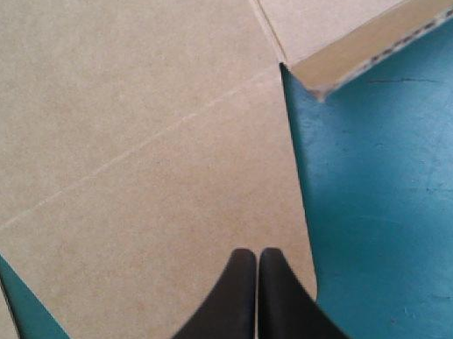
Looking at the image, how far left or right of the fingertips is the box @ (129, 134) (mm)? 56 left
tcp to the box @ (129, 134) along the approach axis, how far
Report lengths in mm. 85
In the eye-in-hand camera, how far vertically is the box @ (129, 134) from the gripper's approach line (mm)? 18 up
